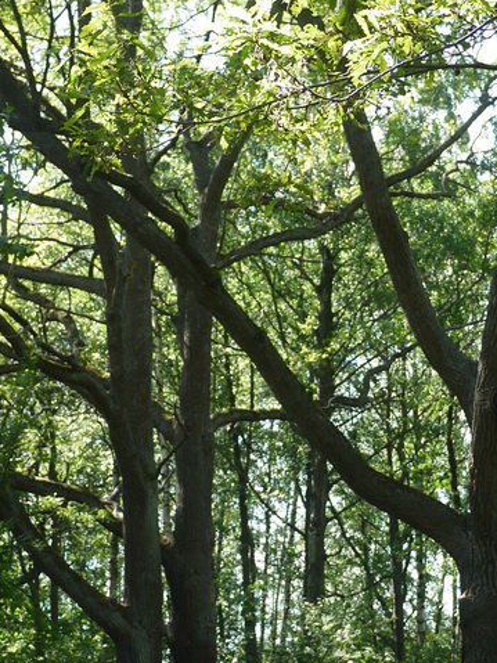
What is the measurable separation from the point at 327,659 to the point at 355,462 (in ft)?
36.6

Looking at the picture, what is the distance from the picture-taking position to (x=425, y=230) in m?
23.3

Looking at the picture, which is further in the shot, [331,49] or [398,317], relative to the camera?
[398,317]

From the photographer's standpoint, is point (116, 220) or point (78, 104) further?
point (116, 220)

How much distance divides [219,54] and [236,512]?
33.7 meters

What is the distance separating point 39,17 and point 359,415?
20505 millimetres

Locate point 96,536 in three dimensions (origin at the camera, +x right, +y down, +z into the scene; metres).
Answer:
(-3.43, 4.69, 25.99)

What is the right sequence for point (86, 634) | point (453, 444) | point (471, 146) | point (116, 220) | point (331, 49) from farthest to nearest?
point (453, 444) > point (86, 634) > point (471, 146) > point (116, 220) > point (331, 49)

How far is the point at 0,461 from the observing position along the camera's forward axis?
1031 cm

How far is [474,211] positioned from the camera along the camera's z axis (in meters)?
22.4

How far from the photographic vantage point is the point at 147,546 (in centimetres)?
1363

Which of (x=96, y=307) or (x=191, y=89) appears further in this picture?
(x=96, y=307)

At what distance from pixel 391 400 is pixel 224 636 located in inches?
390

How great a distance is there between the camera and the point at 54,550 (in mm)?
13129

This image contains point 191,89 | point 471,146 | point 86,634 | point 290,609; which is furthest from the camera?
point 290,609

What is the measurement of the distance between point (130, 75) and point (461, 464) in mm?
21906

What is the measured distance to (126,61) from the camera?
23.1 ft

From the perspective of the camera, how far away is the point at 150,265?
46.0 ft

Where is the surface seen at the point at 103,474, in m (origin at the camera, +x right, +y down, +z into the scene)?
(-3.29, 3.29, 26.17)

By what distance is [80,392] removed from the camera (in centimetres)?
1283

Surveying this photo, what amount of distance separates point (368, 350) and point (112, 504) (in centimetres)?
1178

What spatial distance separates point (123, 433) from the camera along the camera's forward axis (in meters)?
13.1

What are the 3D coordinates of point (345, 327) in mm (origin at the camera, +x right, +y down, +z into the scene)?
(2235, -91, 25549)
